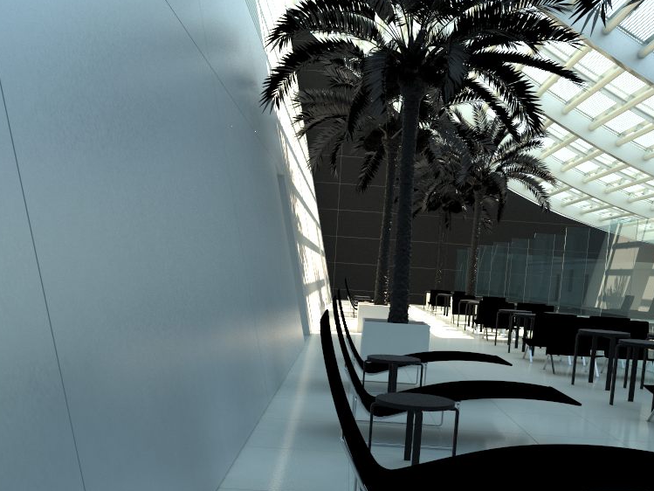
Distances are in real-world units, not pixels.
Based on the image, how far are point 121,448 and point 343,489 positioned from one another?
6.71 ft

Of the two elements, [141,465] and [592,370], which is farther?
[592,370]

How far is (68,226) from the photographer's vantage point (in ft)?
9.47

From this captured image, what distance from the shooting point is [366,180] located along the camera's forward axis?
64.0 feet

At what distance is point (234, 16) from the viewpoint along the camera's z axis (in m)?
11.0

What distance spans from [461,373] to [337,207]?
26.0 m

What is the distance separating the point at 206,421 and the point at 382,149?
561 inches

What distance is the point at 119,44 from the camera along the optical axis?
4204mm

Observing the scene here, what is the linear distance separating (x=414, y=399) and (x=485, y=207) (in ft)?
105

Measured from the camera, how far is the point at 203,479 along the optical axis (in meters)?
4.17

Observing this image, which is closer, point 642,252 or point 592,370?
point 592,370

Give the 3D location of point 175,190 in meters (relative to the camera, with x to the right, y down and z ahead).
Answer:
(-0.95, -0.34, 4.94)

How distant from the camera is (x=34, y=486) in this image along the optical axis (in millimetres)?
2151

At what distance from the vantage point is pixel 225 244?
657cm

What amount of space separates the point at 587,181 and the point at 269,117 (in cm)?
1846

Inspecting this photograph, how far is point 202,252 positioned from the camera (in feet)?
17.8

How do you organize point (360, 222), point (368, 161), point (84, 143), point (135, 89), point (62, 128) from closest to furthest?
point (62, 128), point (84, 143), point (135, 89), point (368, 161), point (360, 222)

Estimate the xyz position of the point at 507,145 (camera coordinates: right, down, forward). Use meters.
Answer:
(5.74, -3.12, 24.79)

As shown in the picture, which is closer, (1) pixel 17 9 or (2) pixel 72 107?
(1) pixel 17 9

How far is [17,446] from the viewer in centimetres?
210

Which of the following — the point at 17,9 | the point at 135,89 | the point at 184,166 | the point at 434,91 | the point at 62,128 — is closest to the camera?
the point at 17,9

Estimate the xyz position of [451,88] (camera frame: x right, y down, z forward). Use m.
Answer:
(1.61, -1.98, 10.16)

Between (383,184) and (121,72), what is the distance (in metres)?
32.7
